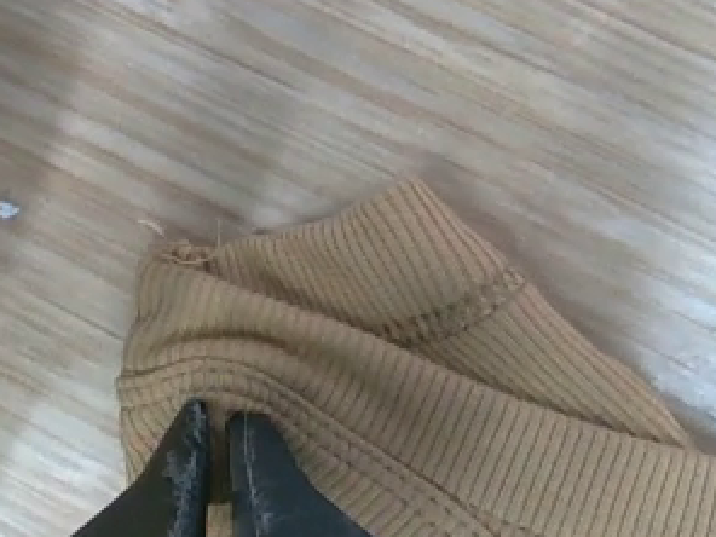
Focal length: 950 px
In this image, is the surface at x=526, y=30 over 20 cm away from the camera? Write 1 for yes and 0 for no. 0
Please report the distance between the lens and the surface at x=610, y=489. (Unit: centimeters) 14.3 cm.
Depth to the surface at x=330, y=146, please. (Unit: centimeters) 14.3 cm.
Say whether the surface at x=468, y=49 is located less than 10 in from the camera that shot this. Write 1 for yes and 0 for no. 1
